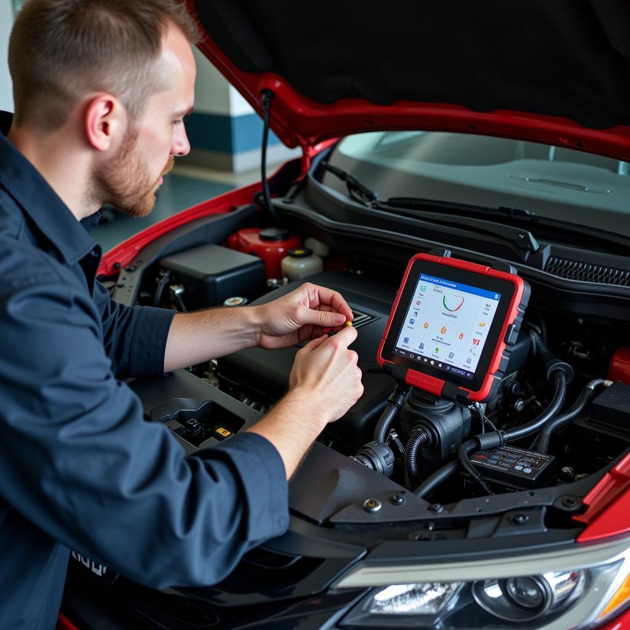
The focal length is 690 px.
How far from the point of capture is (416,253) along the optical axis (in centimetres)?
170

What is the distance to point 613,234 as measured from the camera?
1546 millimetres

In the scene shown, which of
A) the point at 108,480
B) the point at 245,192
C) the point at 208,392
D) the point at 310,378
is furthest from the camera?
the point at 245,192

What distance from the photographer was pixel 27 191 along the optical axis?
105cm

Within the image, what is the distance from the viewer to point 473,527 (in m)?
1.01

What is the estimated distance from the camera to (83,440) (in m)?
0.88

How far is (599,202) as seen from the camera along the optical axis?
1659mm

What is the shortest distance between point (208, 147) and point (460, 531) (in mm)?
6453

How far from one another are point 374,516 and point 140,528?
1.14ft

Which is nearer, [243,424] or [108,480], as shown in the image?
[108,480]

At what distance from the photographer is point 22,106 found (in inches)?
43.4

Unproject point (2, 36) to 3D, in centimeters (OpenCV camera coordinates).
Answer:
(-230, -205, 510)

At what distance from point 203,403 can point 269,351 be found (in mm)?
228

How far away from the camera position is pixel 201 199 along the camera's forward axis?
19.5ft

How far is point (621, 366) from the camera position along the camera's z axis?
4.57 feet

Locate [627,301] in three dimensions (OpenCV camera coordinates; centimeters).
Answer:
(62, -3, 138)

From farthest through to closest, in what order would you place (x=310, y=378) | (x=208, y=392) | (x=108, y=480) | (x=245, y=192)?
(x=245, y=192), (x=208, y=392), (x=310, y=378), (x=108, y=480)

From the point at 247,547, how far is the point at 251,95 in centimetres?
154

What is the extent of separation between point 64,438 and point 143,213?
0.56 meters

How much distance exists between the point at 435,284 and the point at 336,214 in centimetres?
75

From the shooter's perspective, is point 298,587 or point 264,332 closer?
point 298,587

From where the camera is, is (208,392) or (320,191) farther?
(320,191)

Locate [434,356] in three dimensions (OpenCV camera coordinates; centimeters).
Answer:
(21, 7, 122)
